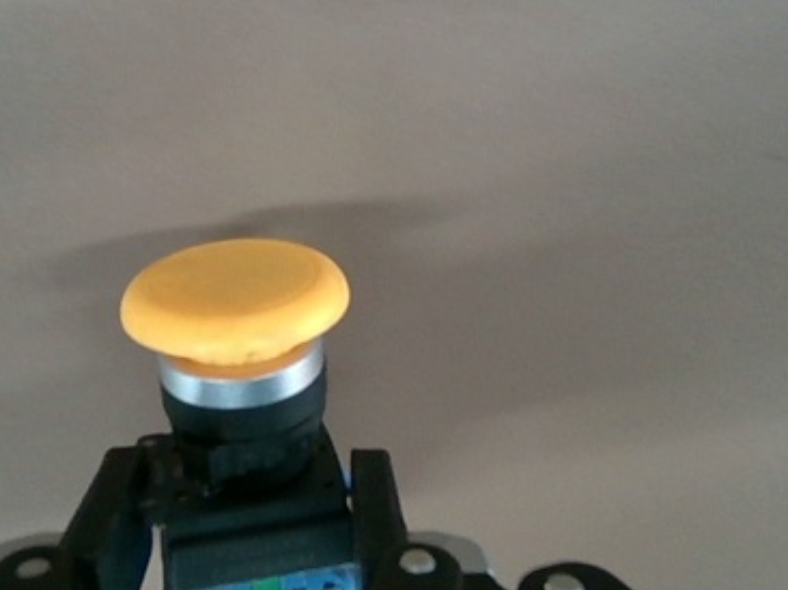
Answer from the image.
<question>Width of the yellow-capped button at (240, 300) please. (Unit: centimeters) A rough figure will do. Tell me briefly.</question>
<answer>To grasp the yellow-capped button at (240, 300), the gripper must open about 4 cm.</answer>
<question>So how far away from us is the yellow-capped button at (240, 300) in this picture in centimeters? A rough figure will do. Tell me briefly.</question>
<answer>The distance between the lens and the yellow-capped button at (240, 300) is 14 cm.</answer>
